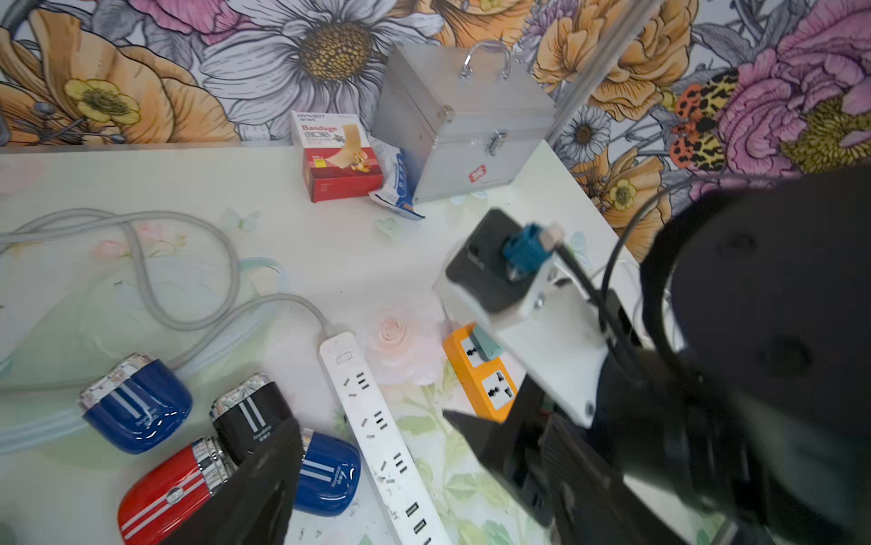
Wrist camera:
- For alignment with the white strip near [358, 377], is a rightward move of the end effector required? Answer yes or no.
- no
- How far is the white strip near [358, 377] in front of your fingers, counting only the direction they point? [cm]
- 17.8 cm or so.
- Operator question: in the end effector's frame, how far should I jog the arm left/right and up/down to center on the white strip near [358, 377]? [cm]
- It's 7.3 cm left and 16.0 cm down in the gripper's frame.
